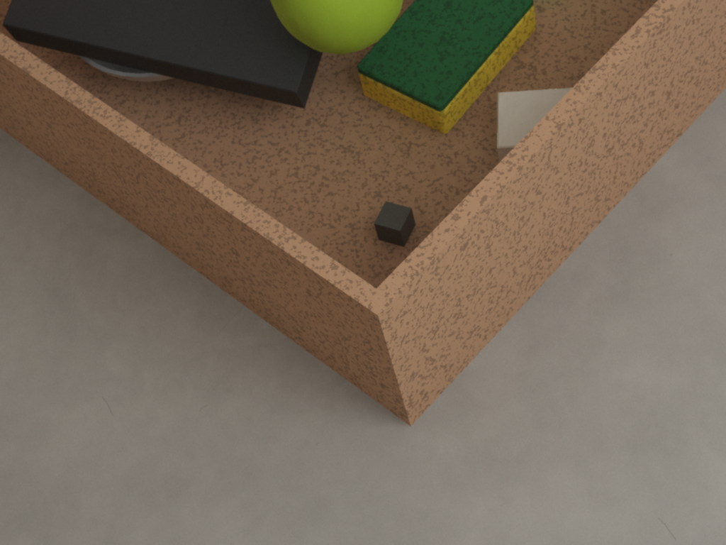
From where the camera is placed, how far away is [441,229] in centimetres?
87.4

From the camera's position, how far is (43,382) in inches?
39.66

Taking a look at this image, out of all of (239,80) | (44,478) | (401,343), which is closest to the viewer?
(401,343)

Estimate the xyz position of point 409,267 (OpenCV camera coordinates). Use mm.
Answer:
(24, -2, 864)

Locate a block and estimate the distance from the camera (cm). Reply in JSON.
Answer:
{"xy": [395, 223], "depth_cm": 100.4}

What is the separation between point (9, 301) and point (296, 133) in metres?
0.21

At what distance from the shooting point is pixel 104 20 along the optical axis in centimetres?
106.7

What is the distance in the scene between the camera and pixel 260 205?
1.05 metres

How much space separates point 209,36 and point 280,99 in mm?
60

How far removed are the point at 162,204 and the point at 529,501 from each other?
0.905ft

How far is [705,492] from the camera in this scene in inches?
35.33

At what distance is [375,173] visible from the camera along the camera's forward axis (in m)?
1.05

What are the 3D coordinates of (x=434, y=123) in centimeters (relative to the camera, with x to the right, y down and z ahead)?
(4.5, -9.4, 105.2)

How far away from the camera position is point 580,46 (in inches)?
42.49

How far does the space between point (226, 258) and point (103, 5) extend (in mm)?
211

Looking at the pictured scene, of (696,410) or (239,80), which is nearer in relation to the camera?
(696,410)

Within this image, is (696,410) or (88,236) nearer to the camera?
(696,410)

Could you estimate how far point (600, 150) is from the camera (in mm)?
952
